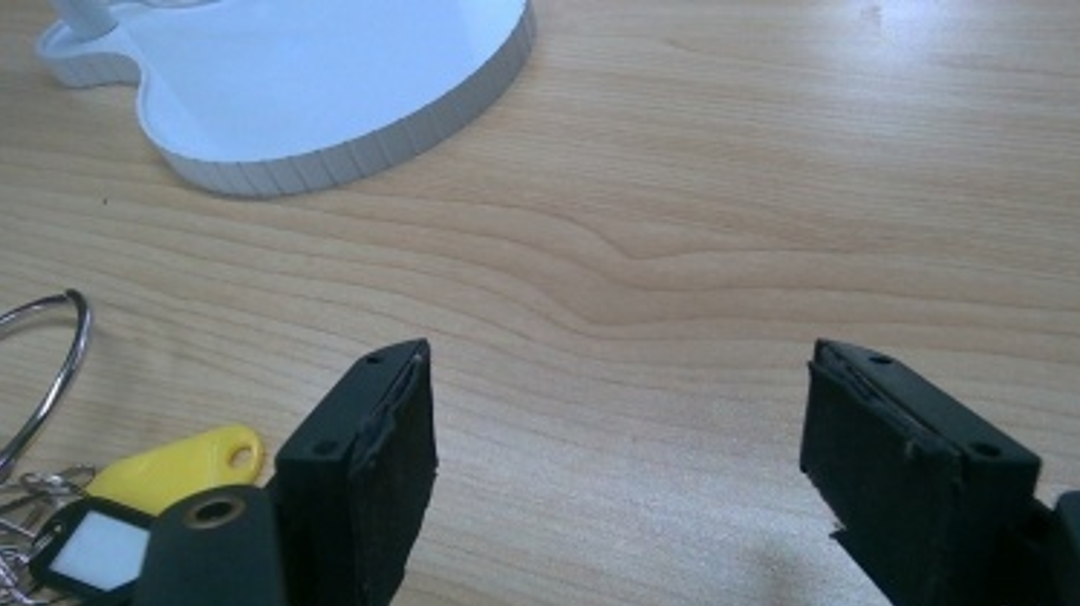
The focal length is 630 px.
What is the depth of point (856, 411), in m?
0.084
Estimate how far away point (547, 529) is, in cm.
14.2
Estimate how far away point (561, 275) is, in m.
0.183
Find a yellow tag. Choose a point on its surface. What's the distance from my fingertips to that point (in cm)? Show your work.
Where the fingertips would meet: pixel (614, 382), depth ≈ 11.2 cm
Yellow tag: pixel (215, 457), depth ≈ 16.3 cm
Ahead = object depth - fingertip depth = 16.3 - 11.2 = 5.1 cm
Right of the fingertips ≈ -10.0 cm
Down from the fingertips ≈ 2.3 cm
Straight-line distance = √(ahead² + right² + down²) = √(5.1² + (-10.0)² + 2.3²) = 11.5 cm
